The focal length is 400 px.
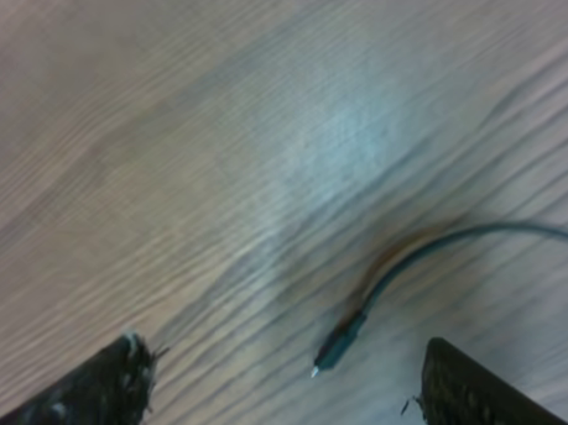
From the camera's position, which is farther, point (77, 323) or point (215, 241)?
point (77, 323)

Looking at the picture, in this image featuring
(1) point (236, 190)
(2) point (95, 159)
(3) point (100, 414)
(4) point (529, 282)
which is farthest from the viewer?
(2) point (95, 159)

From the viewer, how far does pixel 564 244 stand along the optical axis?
17.8 cm

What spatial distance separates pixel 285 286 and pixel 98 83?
15.9 centimetres

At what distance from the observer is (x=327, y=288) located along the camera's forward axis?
20.5 centimetres

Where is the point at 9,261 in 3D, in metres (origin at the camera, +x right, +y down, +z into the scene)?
(-0.171, 0.030, 0.251)

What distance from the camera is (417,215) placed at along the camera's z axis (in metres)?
0.193

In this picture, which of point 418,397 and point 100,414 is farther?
point 418,397

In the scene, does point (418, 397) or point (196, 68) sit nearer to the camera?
point (418, 397)

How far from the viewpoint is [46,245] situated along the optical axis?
245mm

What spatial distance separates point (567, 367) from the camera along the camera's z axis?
0.179m

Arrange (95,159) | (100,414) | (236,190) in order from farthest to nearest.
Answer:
(95,159)
(236,190)
(100,414)

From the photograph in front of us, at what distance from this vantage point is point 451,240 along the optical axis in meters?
0.190

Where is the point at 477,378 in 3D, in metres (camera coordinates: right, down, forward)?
(0.035, 0.030, 0.071)

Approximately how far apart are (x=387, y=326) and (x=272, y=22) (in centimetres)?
16.7

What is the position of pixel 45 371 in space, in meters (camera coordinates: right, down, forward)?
(-0.146, 0.097, 0.246)

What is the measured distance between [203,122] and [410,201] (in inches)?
4.59

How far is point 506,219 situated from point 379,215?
5.8cm

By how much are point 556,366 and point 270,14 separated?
0.724ft

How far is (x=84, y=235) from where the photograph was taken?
0.238 meters

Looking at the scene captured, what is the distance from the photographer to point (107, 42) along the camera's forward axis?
23.3 cm

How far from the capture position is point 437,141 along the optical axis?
191mm

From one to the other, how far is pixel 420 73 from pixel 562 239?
101 millimetres
